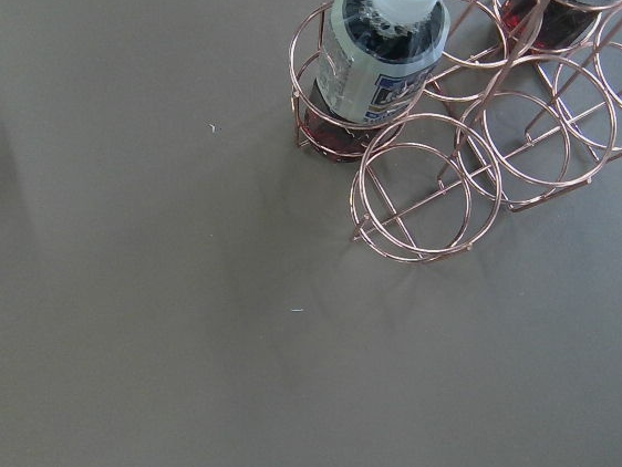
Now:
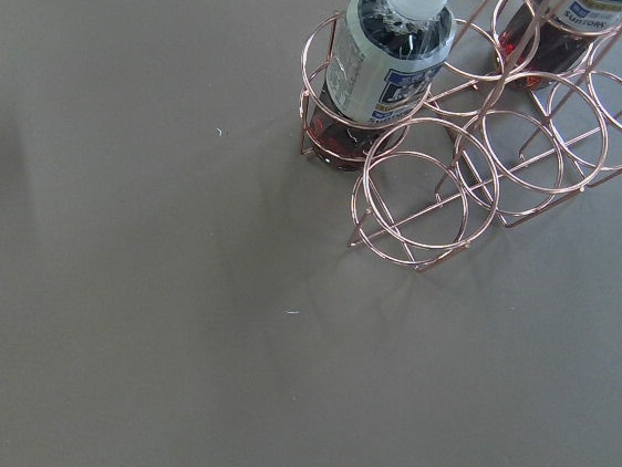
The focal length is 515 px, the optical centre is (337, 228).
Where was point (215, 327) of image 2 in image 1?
[220, 328]
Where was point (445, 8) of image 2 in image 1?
[438, 3]
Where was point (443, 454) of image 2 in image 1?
[452, 443]
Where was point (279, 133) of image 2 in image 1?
[274, 125]
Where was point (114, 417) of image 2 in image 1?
[127, 422]
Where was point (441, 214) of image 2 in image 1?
[444, 200]
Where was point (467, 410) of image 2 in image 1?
[476, 398]
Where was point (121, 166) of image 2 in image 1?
[114, 169]
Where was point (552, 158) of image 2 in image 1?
[560, 136]
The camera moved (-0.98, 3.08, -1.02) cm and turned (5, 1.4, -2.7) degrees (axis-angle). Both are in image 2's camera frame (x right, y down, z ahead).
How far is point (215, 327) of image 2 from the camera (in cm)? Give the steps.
Match in image 1: (220, 328)
Lens distortion: small
Without the rotation = (220, 328) rotated by (-5, -1.4, 2.7) degrees = (198, 370)
Shift in y = 370 − 327 = 43 px
Pixels from centre = 370 − 228 = 142 px
Depth = (focal length × move down − pixels from centre × move ahead) ÷ shift = (515 × 3.08 − 142 × (-1.02)) ÷ 43 = (1586.2 − (-144.84)) ÷ 43 = 1731.04 ÷ 43 = 40.3 cm
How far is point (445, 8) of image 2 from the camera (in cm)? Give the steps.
Match in image 1: (438, 3)
Lens distortion: small
Without the rotation = (438, 3) rotated by (-5, -1.4, 2.7) degrees = (431, 60)
Shift in y = 60 − 8 = 52 px
Pixels from centre = 60 − 228 = -168 px
Depth = (focal length × move down − pixels from centre × move ahead) ÷ shift = (515 × 3.08 − (-168) × (-1.02)) ÷ 52 = (1586.2 − 171.36) ÷ 52 = 1414.84 ÷ 52 = 27.2 cm
